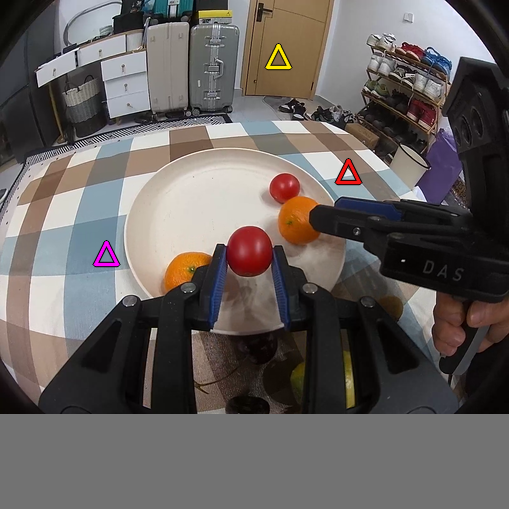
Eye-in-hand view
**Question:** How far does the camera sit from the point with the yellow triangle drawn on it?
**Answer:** approximately 1.934 m

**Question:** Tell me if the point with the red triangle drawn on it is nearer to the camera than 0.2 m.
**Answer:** nope

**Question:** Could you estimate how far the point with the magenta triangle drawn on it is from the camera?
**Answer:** approximately 0.180 m

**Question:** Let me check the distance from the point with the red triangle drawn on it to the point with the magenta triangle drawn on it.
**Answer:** approximately 0.422 m

